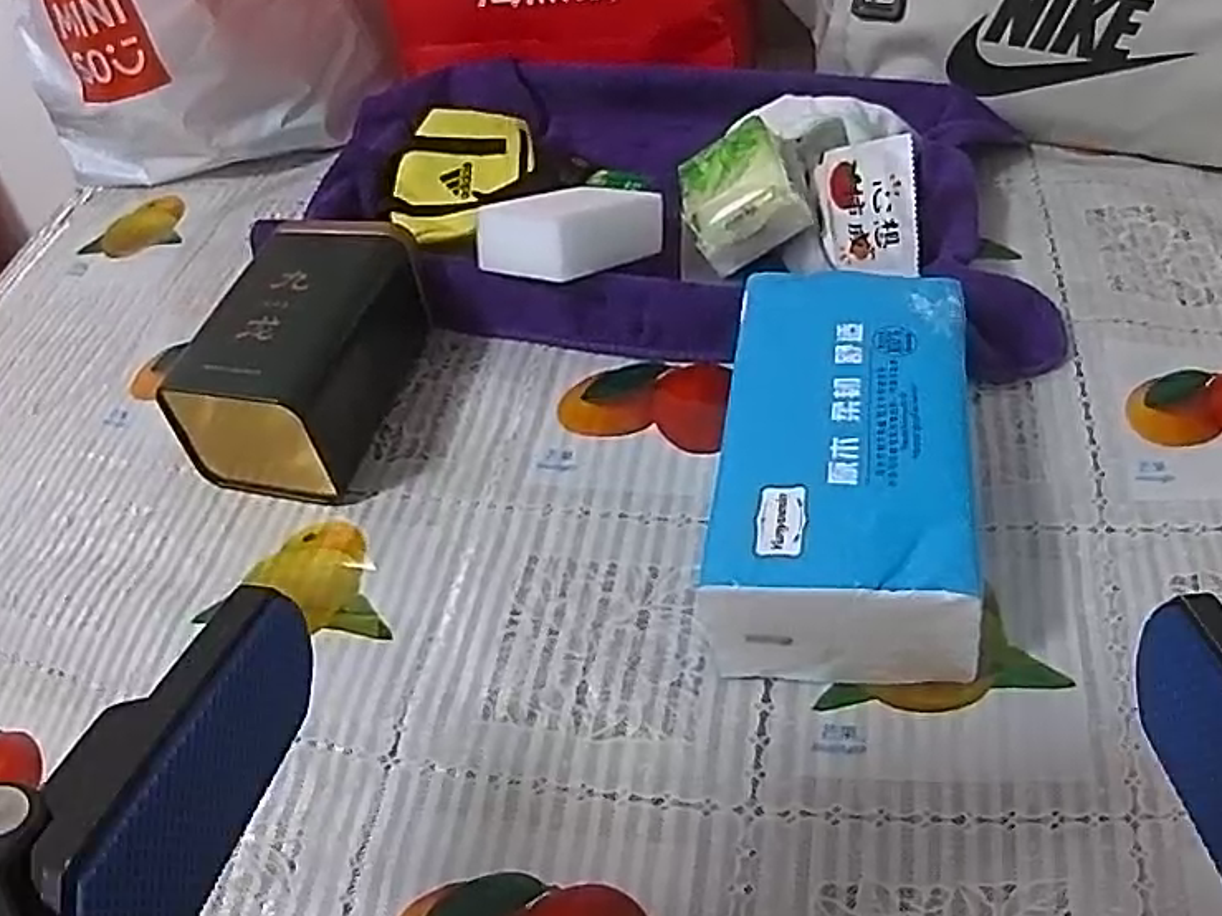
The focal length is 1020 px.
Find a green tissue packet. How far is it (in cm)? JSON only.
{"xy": [739, 192], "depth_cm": 49.0}
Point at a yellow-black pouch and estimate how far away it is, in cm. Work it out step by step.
Pixel: (453, 169)
Opposite edges: (391, 175), (536, 175)
Span in the image = 536 - 391 = 145 px
Real span ≈ 8.1 cm
Depth = focal length · real span / span in the image = 1020 · 8.1 / 145 = 57.0 cm
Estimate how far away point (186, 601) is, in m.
0.37
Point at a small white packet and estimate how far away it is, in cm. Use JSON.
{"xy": [865, 209], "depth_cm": 46.5}
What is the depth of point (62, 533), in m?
0.40
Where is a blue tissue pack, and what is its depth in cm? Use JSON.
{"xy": [847, 460], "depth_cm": 33.0}
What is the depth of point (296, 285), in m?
0.42
